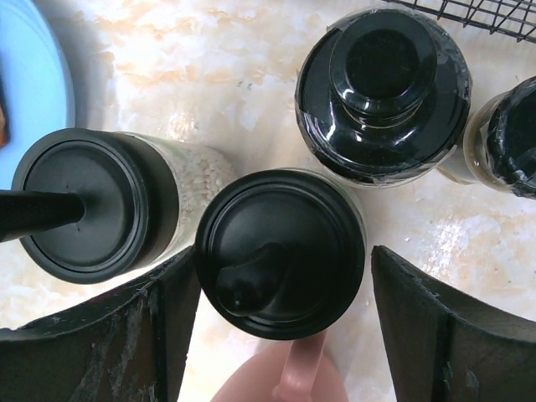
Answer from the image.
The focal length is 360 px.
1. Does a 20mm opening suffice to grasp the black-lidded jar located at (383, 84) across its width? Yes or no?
No
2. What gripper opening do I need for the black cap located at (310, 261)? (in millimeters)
59mm
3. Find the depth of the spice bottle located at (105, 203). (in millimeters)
134mm
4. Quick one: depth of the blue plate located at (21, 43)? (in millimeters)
253mm
